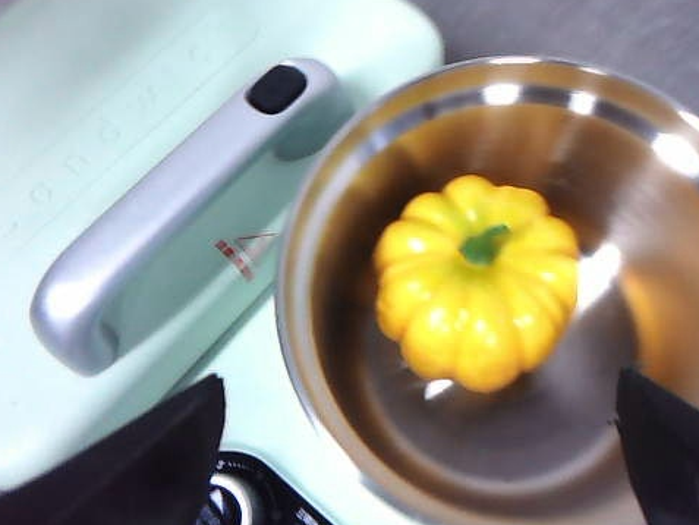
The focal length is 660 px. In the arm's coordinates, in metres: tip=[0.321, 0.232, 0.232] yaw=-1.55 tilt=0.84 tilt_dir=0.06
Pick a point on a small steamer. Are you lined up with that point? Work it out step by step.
Small steamer: at (510, 450)
Where the gripper would land if it went straight down: (435, 481)
Error right in the image ≈ 0.028 m
Error up in the image ≈ 0.011 m
Image right, in the arm's axes = (cos(yaw), sin(yaw)) = (cos(-1.55), sin(-1.55)) = (0.021, -1.000)
Image up, in the arm's axes = (-sin(yaw), cos(yaw)) = (1.000, 0.021)
Move = error right × image right + error up × image up = 0.028 × (0.021, -1.000) + 0.011 × (1.000, 0.021) = (0.012, -0.028) m
Target = tip + move = (0.321, 0.232) + (0.012, -0.028) = (0.333, 0.204) m
Length of the move = √(0.012² + (-0.028)²) = 0.030 m
Lined up (within 0.02 m)? 0.030 ≥ 0.02, so no
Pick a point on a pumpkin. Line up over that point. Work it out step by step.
Pumpkin: at (479, 279)
Where the gripper would land if it went straight down: (435, 481)
Error right in the image ≈ 0.016 m
Error up in the image ≈ 0.064 m
Image right, in the arm's axes = (cos(yaw), sin(yaw)) = (cos(-1.55), sin(-1.55)) = (0.021, -1.000)
Image up, in the arm's axes = (-sin(yaw), cos(yaw)) = (1.000, 0.021)
Move = error right × image right + error up × image up = 0.016 × (0.021, -1.000) + 0.064 × (1.000, 0.021) = (0.064, -0.015) m
Target = tip + move = (0.321, 0.232) + (0.064, -0.015) = (0.385, 0.217) m
Length of the move = √(0.064² + (-0.015)²) = 0.066 m
Lined up to begin with (within 0.02 m)? 0.066 ≥ 0.02, so no
